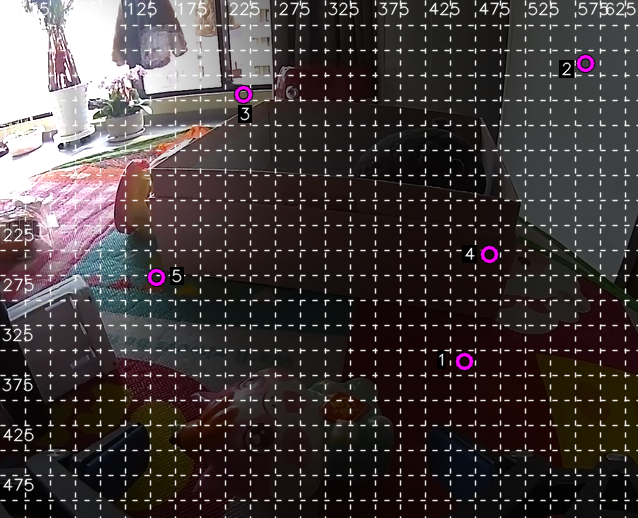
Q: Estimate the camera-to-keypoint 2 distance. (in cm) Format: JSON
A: {"value_cm": 41.8}
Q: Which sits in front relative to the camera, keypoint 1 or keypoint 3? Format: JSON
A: {"value": "keypoint 1"}
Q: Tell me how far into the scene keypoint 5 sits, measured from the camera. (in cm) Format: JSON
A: {"value_cm": 26.2}
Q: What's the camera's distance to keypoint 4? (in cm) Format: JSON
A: {"value_cm": 20.8}
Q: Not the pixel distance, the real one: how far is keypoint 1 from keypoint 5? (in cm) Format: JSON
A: {"value_cm": 18.5}
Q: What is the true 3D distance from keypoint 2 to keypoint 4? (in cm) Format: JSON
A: {"value_cm": 39.1}
